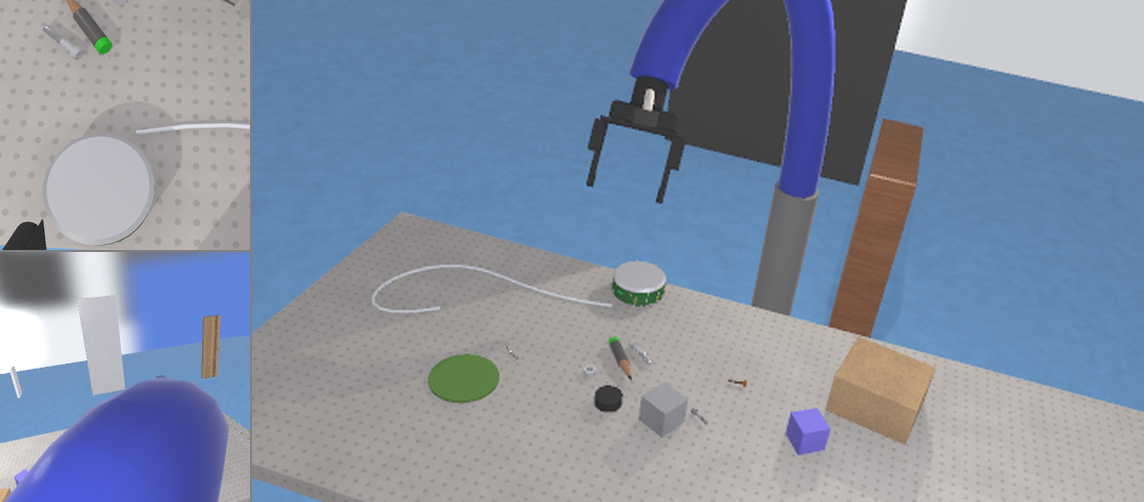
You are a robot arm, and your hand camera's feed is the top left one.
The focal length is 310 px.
Can you tell me which is farther away, pixel 25,129 or the can at 98,189?
[a] the can at 98,189
[b] pixel 25,129
b
Check whether the distance from the camera to the bolt at 64,42 exceeds 16 cm.
[a] Yes
[b] No
a
Tell me how far into the scene the marker at 89,28 sits, measured from the camera.
[a] 48.6 cm
[b] 31.0 cm
[c] 119.4 cm
[d] 76.1 cm
b
what depth is pixel 165,178 at
[a] 15.2 cm
[b] 26.9 cm
b
Is pixel 210,181 in excess of 50 cm from the lens?
[a] Yes
[b] No
b
How far does pixel 249,249 lie from the point of view of this shot?
[a] 39.5 cm
[b] 24.6 cm
b
I need the actual distance from the can at 98,189 to the marker at 89,28, not the on-screen one.
[a] 8.0 cm
[b] 16.5 cm
b
